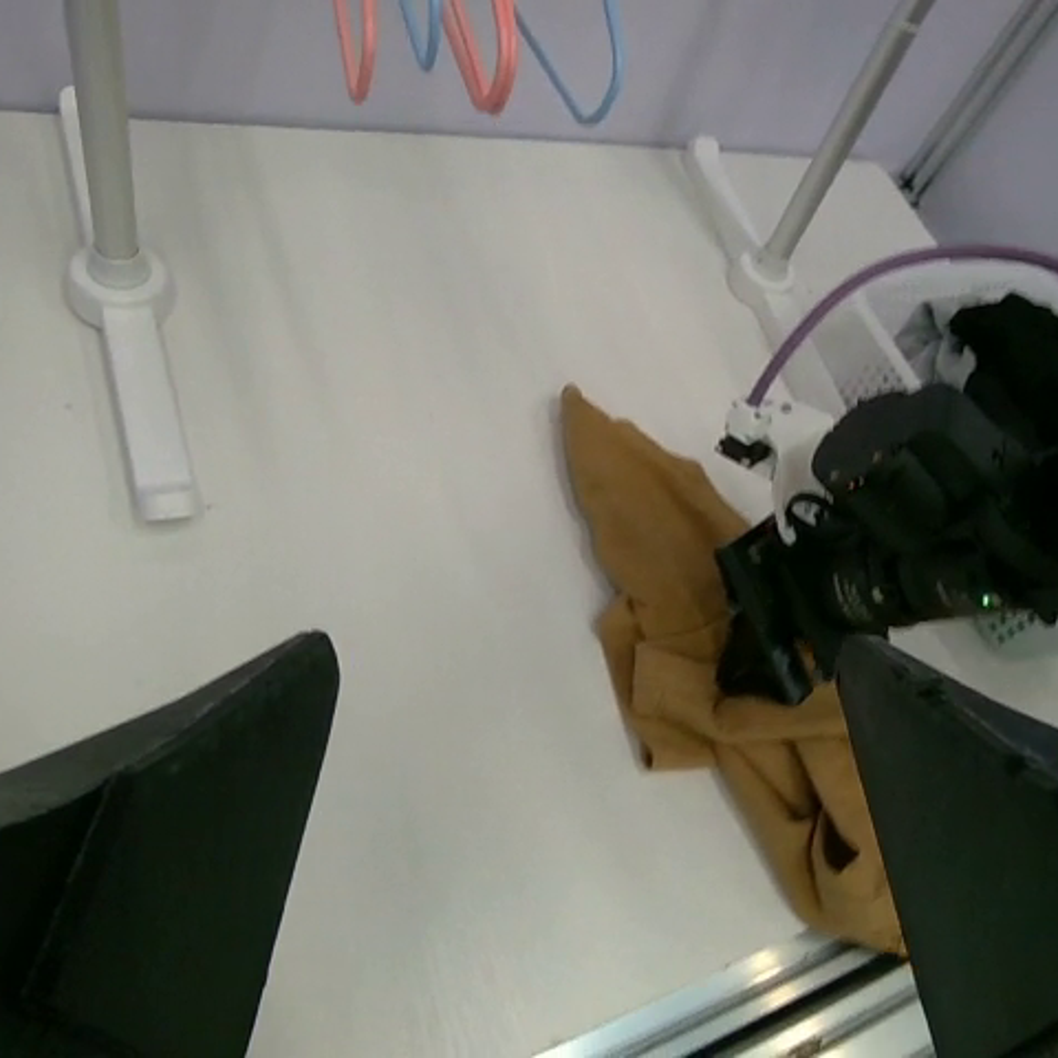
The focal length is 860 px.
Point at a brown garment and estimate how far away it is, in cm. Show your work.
Location: (653, 508)
Edge pixels: (562, 399), (854, 940)
Size in pixels = √((854 − 562)² + (940 − 399)²) = 615 px
Physical size ≈ 39.3 cm
Depth = focal length × physical size / size in pixels = 860 × 39.3 / 615 = 55.0 cm
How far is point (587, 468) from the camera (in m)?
0.591
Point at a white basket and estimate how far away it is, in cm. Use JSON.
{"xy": [854, 362], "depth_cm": 70.0}
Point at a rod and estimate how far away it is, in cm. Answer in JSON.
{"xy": [825, 155], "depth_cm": 68.7}
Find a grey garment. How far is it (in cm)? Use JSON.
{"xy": [937, 353], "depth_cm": 70.3}
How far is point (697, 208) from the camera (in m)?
0.845
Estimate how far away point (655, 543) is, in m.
0.579
